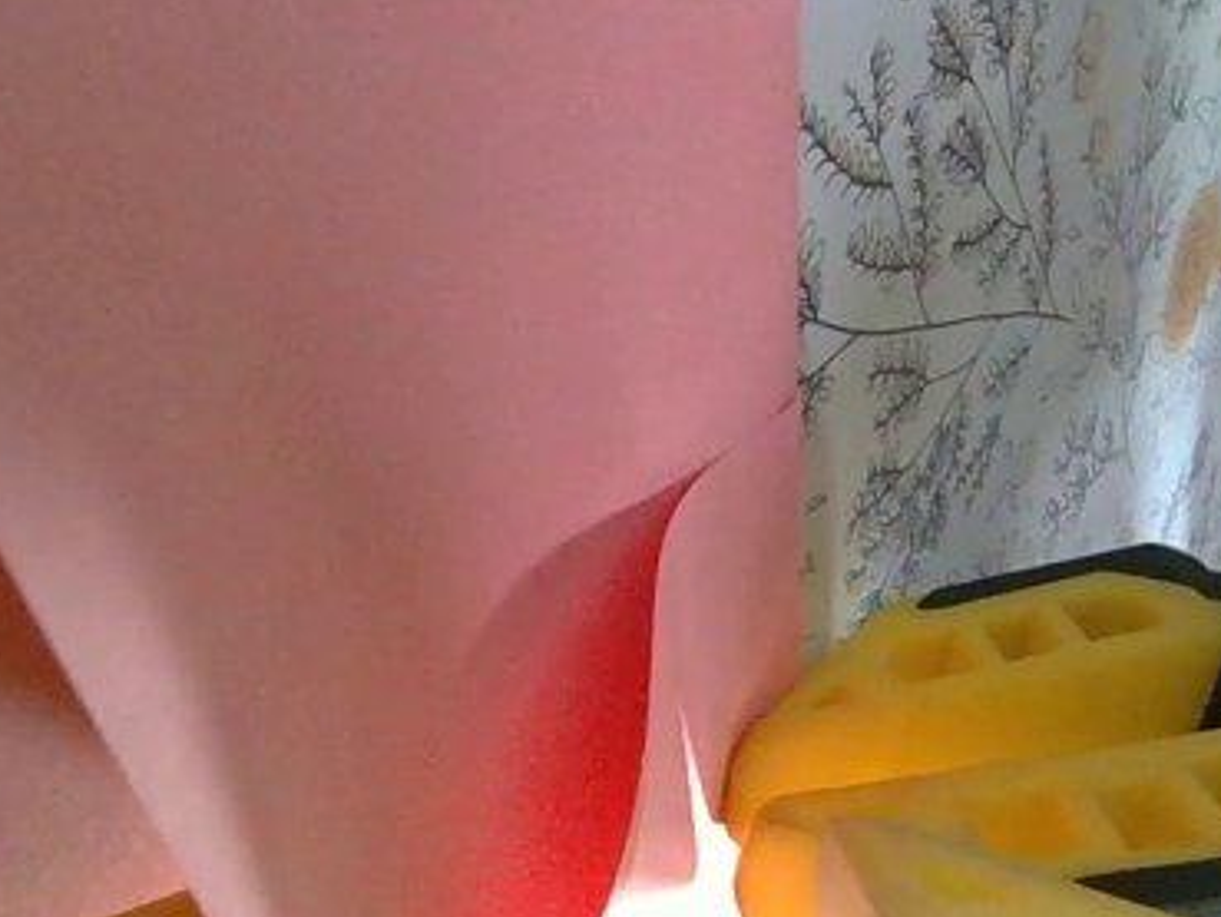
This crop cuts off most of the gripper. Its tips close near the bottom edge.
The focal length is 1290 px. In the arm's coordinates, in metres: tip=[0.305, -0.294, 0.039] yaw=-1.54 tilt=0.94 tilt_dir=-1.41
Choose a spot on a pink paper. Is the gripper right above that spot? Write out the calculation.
Pink paper: pixel (263, 24)
Spot straight below the gripper: (440, 801)
Error right in the image: about -0.010 m
Error up in the image: about 0.060 m
Image right, in the arm's axes = (cos(yaw), sin(yaw)) = (cos(-1.54), sin(-1.54)) = (0.031, -1.000)
Image up, in the arm's axes = (-sin(yaw), cos(yaw)) = (1.000, 0.031)
Move = error right * image right + error up * image up = -0.010 * (0.031, -1.000) + 0.060 * (1.000, 0.031) = (0.060, 0.012) m
Target = tip + move = (0.305, -0.294) + (0.060, 0.012) = (0.365, -0.282) m
Distance to move = sqrt(0.060^2 + 0.012^2) = 0.061 m
Lined up (within 0.02 m)? 0.061 >= 0.02, so no
